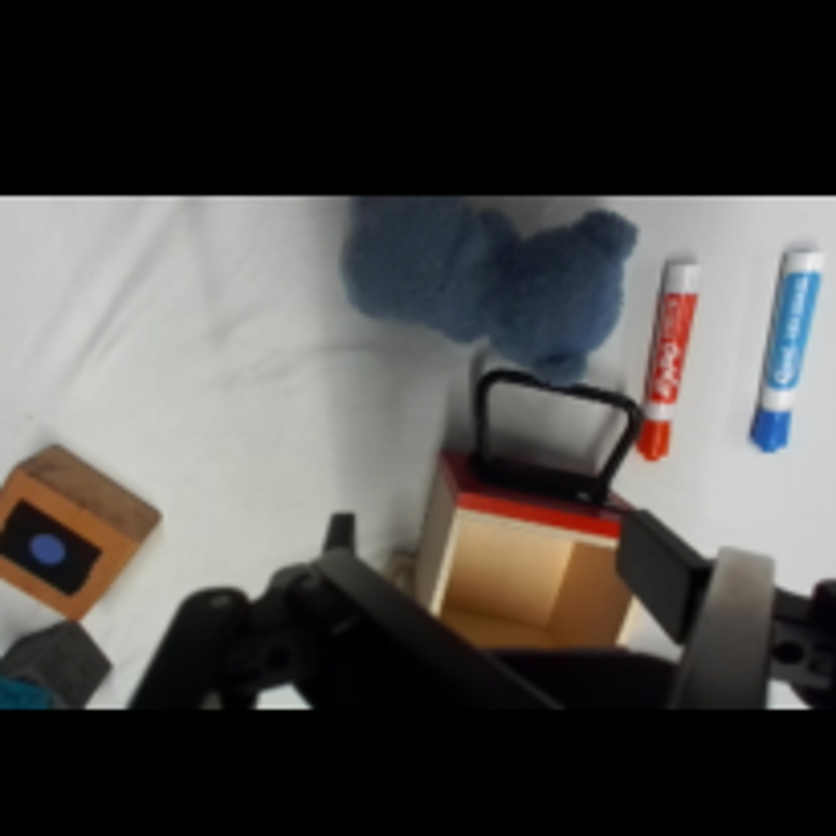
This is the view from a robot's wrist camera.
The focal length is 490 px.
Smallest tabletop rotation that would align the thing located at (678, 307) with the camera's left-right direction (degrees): 89
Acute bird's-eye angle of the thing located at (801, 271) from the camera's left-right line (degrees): 88
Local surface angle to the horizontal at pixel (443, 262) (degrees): 16
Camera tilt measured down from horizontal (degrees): 74
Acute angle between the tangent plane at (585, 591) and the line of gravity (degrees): 6
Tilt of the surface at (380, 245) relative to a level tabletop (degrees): 14
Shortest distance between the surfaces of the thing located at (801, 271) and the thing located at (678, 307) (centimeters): 5.0
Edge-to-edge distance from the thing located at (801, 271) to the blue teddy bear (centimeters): 11.4
